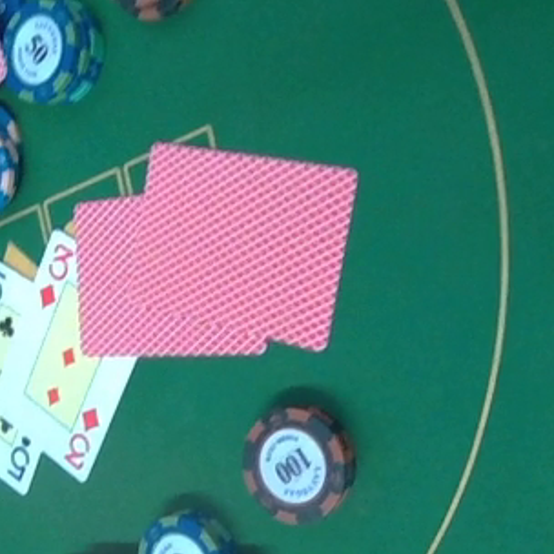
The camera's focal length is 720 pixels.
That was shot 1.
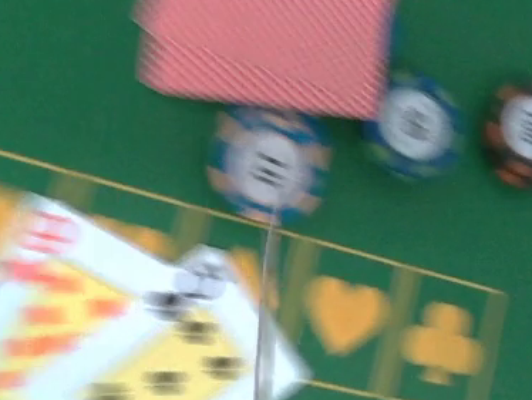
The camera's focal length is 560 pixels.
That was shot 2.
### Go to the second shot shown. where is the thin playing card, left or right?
left

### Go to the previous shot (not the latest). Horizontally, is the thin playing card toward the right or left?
left

